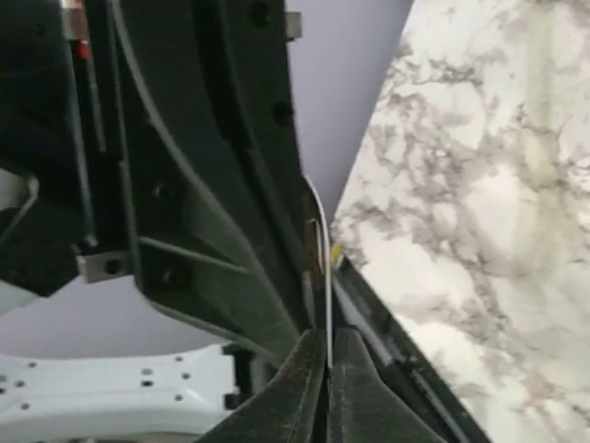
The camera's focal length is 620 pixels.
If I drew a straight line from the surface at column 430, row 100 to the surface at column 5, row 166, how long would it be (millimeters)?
419mm.
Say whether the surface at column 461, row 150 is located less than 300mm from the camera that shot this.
No.
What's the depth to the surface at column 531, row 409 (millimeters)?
392mm.
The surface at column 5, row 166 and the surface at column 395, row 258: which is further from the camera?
The surface at column 395, row 258.
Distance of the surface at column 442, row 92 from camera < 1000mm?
Yes.
